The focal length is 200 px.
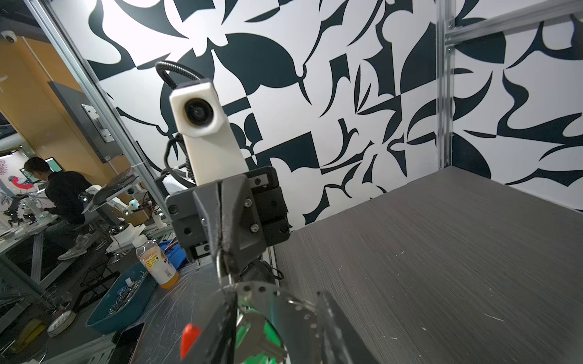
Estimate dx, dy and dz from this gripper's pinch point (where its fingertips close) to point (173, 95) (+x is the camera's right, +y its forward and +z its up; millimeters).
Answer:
(-74, 53, 110)

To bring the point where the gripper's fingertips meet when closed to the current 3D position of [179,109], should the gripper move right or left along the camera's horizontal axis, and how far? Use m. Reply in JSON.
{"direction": "left", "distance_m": 0.072}

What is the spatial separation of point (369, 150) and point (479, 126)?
320 mm

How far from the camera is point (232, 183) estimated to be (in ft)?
0.56

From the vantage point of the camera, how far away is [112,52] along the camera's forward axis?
1.814 feet

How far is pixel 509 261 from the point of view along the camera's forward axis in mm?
429

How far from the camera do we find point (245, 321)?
7.7 cm

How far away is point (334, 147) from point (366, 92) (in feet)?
0.64

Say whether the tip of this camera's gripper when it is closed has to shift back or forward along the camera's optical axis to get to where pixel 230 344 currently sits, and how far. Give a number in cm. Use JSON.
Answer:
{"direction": "back", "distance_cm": 2.8}

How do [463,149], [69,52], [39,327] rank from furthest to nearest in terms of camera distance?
[39,327]
[463,149]
[69,52]

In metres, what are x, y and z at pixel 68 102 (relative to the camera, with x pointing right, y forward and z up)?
(-0.549, 0.536, 0.204)

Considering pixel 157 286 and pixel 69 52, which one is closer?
pixel 69 52

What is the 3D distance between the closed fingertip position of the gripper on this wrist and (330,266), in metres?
0.53

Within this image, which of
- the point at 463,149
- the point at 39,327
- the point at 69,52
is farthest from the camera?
the point at 39,327

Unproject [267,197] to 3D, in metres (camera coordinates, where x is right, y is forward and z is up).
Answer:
(-0.011, 0.200, -0.012)

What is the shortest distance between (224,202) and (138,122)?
25.04 inches

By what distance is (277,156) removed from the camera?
72.1cm

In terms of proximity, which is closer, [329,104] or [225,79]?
[225,79]

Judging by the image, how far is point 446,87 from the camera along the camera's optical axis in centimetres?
68.7

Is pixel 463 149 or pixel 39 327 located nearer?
pixel 463 149

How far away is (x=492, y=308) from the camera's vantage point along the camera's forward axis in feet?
1.23

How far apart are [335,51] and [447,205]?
55.1 centimetres

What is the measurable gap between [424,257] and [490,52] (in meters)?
0.55

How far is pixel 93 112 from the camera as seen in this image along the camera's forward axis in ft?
2.16

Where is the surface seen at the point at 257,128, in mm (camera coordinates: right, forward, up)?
(-70, 674, 172)

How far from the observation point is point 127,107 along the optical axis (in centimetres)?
60.4

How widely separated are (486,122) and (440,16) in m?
0.33
